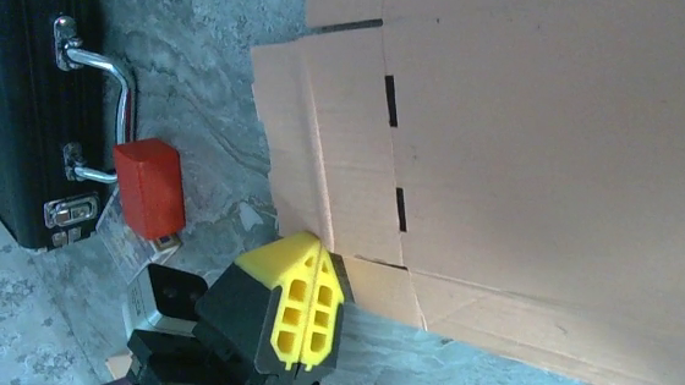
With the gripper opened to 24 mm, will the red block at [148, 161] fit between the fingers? nope
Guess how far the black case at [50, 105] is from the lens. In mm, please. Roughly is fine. around 314 mm
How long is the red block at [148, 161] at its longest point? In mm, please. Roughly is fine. around 66 mm
